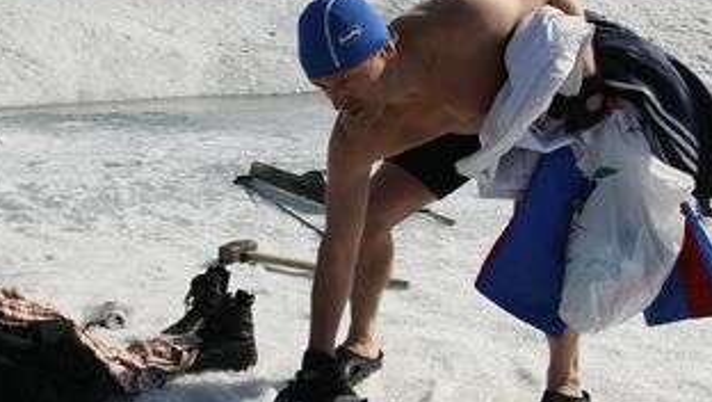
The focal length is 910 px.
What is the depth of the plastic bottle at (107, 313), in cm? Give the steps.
Edge pixels: (87, 315), (127, 315)
Physical size ≈ 17.0 cm
Size in pixels = 127 - 87 = 40 px
Distance = focal length · physical size / size in pixels = 910 · 17.0 / 40 = 386.8 cm
